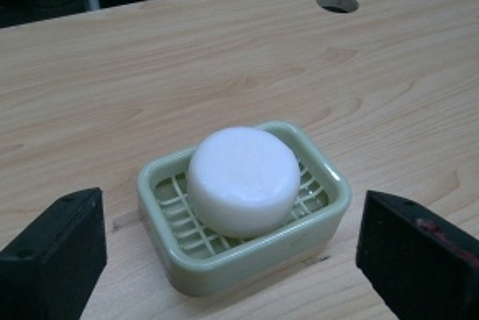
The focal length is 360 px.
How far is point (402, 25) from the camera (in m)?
0.394
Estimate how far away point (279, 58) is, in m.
0.351
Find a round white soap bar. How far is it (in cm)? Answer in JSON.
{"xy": [243, 176], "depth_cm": 19.7}
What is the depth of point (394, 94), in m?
0.324
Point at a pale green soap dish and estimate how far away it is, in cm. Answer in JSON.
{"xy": [210, 260], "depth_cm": 19.0}
